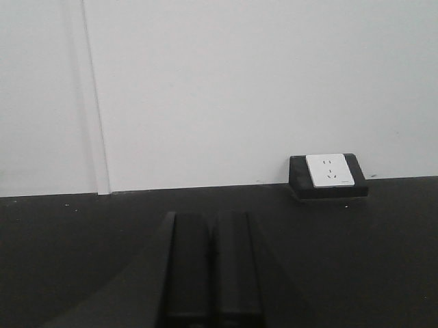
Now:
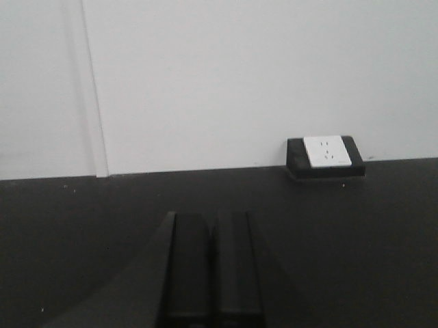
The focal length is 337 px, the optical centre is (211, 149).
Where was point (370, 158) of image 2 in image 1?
[373, 176]
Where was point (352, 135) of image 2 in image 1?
[355, 153]
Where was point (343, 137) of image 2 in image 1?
[345, 154]
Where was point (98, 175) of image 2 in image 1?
[99, 193]
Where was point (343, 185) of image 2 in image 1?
[347, 206]
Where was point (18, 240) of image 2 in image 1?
[19, 263]
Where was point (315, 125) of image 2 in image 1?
[318, 143]
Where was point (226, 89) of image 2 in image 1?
[229, 107]
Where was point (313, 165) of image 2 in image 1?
[315, 185]
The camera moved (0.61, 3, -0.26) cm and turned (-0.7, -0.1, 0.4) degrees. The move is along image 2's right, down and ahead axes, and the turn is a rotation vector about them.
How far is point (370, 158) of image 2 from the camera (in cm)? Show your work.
Same point in image 1: (373, 176)
Lens distortion: small
Without the rotation = (373, 176) rotated by (0.7, 0.1, -0.4) degrees = (374, 171)
Shift in y = 171 - 158 = 13 px
Pixels from centre = 171 - 149 = 22 px
Depth = (focal length * move down - pixels from centre * move ahead) / shift = (337 * 3 - 22 * (-0.26)) / 13 = (1011 - (-5.72)) / 13 = 1016.72 / 13 = 78.2 cm
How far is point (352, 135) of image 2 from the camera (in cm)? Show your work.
Same point in image 1: (355, 153)
Lens distortion: small
Without the rotation = (355, 153) rotated by (0.7, 0.1, -0.4) degrees = (356, 148)
Shift in y = 148 - 135 = 13 px
Pixels from centre = 148 - 149 = -1 px
Depth = (focal length * move down - pixels from centre * move ahead) / shift = (337 * 3 - (-1) * (-0.26)) / 13 = (1011 - 0.26) / 13 = 1010.74 / 13 = 77.7 cm
